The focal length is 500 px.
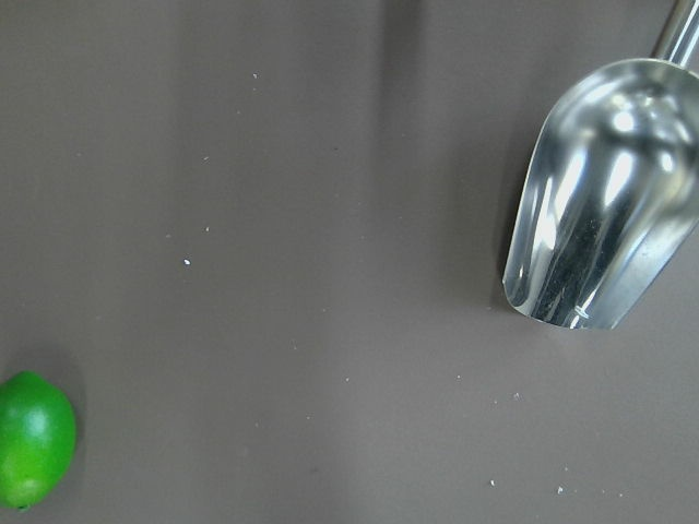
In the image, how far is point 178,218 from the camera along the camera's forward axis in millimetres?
303

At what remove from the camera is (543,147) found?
0.884ft

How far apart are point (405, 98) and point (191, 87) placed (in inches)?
5.01

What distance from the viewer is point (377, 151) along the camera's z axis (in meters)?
0.299

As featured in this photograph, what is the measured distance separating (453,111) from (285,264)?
13.5cm

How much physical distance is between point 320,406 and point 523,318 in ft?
0.436

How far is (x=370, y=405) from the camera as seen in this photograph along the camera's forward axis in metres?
0.304

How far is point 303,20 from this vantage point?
0.297 m

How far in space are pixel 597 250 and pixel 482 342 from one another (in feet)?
0.271

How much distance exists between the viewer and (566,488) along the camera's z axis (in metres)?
0.303

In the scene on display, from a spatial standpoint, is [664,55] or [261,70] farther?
[261,70]

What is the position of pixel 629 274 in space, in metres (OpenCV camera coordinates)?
(0.153, 0.008, 0.274)

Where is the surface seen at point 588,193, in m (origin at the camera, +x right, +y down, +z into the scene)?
(0.128, -0.036, 0.271)

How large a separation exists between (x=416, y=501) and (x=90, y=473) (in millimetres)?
201

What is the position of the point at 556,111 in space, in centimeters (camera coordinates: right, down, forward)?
(10.9, -7.8, 26.5)

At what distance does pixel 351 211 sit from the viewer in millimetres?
300

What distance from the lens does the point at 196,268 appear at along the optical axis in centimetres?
30.3

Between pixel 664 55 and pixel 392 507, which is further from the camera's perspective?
pixel 392 507

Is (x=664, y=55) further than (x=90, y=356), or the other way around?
(x=90, y=356)

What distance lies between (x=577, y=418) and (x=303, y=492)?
17.1cm

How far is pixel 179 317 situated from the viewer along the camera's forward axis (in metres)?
0.305
